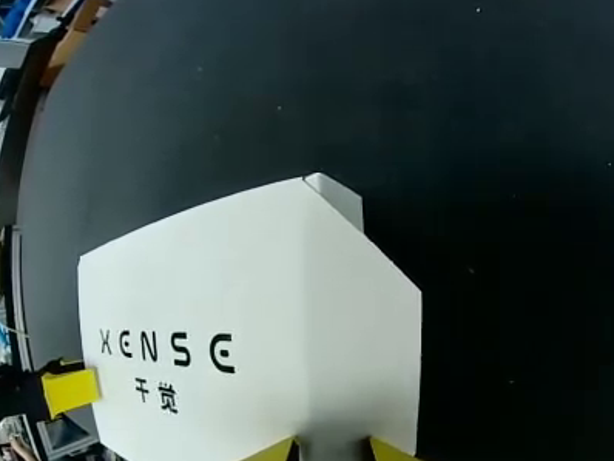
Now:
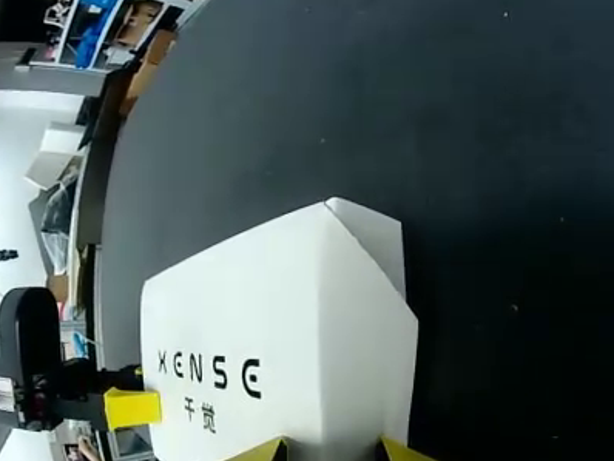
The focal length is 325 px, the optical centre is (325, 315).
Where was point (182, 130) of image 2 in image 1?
[116, 98]
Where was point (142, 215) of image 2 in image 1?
[67, 190]
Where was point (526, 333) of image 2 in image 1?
[487, 302]
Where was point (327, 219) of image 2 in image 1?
[308, 195]
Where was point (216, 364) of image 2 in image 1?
[176, 341]
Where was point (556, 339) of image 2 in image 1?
[513, 307]
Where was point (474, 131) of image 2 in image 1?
[442, 118]
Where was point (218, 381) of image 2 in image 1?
[178, 359]
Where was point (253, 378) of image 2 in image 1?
[224, 353]
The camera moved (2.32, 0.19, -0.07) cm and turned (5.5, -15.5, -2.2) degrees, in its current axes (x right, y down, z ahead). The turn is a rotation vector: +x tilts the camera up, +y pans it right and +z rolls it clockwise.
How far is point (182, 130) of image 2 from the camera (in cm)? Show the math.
Match in image 1: (116, 98)
Lens distortion: too large to triangulate
Estimated depth ≈ 29.7 cm
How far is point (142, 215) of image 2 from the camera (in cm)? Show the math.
Match in image 1: (67, 190)
Lens distortion: too large to triangulate
Estimated depth ≈ 38.0 cm
